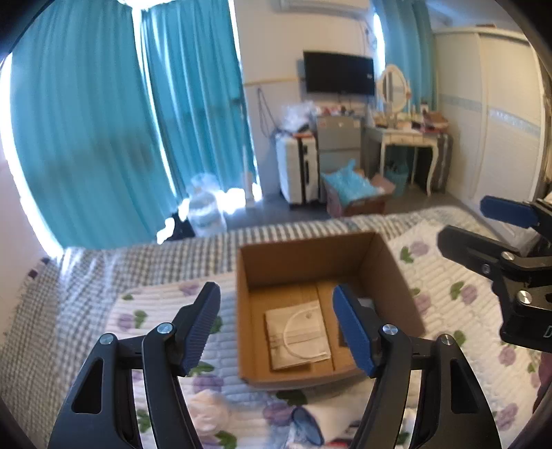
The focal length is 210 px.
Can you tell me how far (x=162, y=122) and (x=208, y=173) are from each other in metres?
0.721

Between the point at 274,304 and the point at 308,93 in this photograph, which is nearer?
the point at 274,304

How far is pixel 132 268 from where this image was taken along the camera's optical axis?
427 millimetres

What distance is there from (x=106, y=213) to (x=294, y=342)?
51.45 inches

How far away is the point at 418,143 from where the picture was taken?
153.9cm

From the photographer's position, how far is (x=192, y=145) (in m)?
1.867

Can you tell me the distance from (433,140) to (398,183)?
0.618 m

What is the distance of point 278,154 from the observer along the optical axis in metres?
1.831

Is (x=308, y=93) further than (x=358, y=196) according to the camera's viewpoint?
Yes

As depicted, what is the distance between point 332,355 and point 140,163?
1798 mm

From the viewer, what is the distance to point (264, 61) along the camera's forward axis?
1442mm

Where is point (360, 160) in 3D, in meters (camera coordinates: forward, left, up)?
(1.846, -0.834, 0.693)

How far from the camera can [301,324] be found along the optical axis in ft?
0.934

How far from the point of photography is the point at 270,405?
8.58 inches

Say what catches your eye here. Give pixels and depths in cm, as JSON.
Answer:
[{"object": "mask", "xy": [296, 338], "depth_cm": 27.0}, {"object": "box", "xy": [304, 262], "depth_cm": 32.8}]

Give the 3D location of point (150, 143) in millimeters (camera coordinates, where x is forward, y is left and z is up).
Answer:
(1573, 1111, 809)

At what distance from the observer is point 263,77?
60.56 inches

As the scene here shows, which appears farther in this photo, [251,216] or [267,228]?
[251,216]
